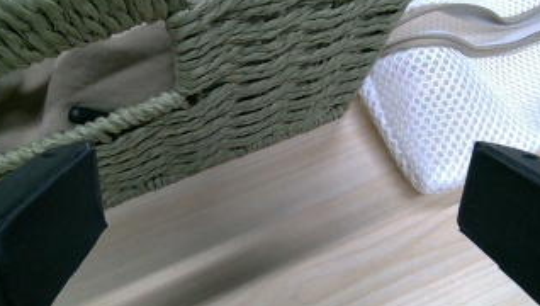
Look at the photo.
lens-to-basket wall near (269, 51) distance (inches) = 5
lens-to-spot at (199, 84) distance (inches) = 5
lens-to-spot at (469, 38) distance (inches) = 8
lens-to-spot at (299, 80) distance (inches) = 6
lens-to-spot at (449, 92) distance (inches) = 7
